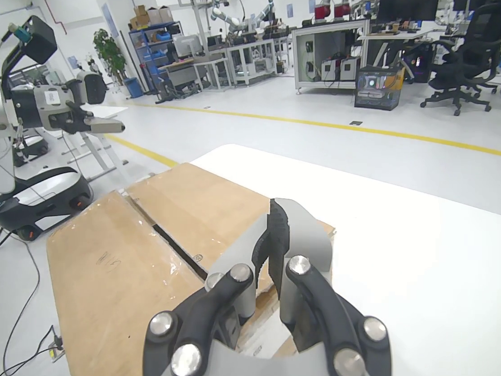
Quick one: is the box at pixel (x=377, y=86) under 90 cm wide? Write 1 for yes and 0 for no. Answer: 1
Roughly how far is the white label at pixel (x=52, y=96) from the box at pixel (x=377, y=86) in the actual scene? Tell me briefly. Answer: Close to 304 cm.
Which has more distance from the camera: the box at pixel (x=377, y=86) or the white label at pixel (x=52, y=96)? Tell me briefly. Answer: Farther: the box
